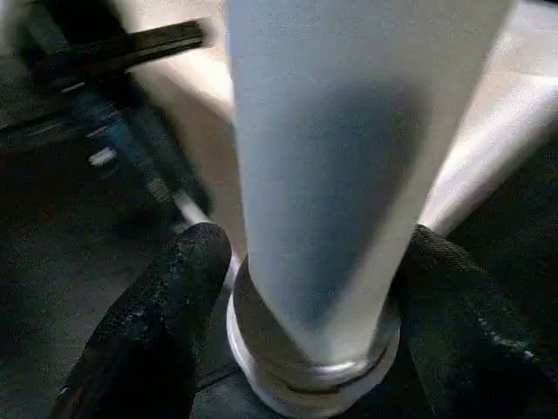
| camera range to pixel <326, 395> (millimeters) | 90 |
